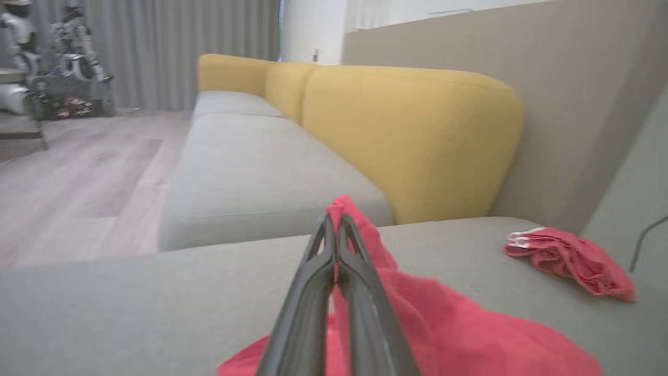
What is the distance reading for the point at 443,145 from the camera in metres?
0.626

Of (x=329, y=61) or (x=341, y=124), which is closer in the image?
(x=341, y=124)

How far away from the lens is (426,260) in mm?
394

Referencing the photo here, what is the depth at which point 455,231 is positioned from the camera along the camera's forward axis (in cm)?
50.6

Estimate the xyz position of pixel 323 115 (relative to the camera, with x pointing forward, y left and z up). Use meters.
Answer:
(1.248, 0.053, 0.411)

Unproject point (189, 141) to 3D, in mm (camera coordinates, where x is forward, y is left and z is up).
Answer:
(941, 544, 218)

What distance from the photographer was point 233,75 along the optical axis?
2500 mm

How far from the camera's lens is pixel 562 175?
645 millimetres

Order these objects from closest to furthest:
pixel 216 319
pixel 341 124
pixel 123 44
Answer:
pixel 216 319
pixel 341 124
pixel 123 44

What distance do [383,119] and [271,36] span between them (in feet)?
10.489

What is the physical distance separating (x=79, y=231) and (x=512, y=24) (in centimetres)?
161.2

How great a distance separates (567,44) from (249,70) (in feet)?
8.326

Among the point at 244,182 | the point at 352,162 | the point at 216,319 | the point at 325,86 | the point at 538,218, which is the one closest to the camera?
the point at 216,319

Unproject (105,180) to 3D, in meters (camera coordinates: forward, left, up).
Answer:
(1.278, 1.191, 0.096)

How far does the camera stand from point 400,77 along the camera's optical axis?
30.52 inches

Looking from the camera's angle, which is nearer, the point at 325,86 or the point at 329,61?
the point at 325,86

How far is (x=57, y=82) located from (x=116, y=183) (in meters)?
2.016

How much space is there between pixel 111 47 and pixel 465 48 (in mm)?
3594

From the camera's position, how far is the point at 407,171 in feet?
2.346

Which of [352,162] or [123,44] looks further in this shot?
[123,44]

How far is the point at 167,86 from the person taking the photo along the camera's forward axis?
3020 mm

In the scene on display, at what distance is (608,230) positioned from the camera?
2.401ft

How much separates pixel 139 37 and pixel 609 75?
151.96 inches
